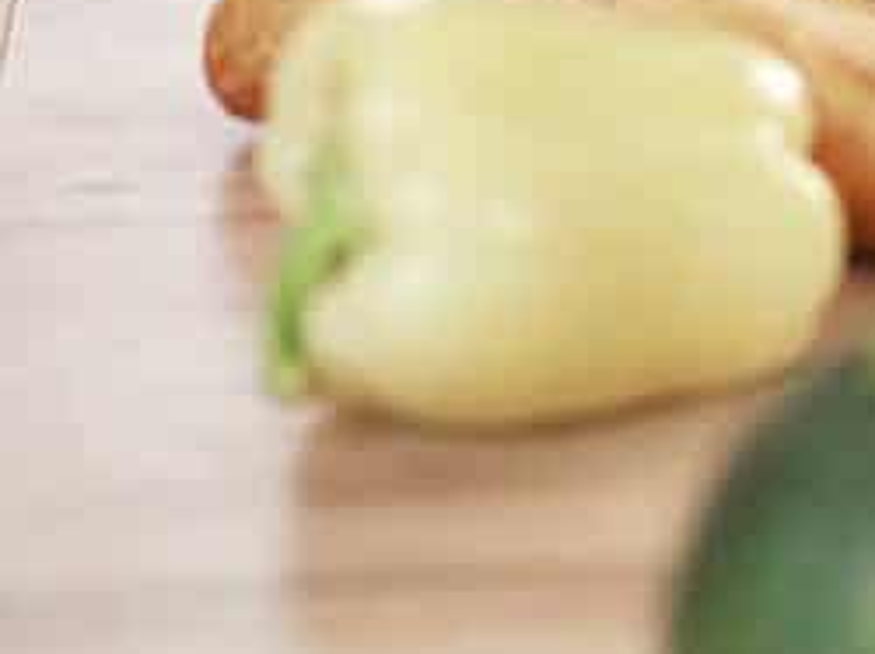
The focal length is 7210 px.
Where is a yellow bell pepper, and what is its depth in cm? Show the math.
Location: (540, 211)
Edge pixels: (267, 190), (841, 225)
Span in the image = √((841 − 267)² + (225 − 190)²) = 575 px
Physical span ≈ 10.4 cm
Distance from the camera = focal length × physical span ÷ span in the image = 7210 × 10.4 ÷ 575 = 130.4 cm
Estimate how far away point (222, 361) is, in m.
1.370
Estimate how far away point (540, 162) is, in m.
1.299
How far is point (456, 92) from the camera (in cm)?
130.0
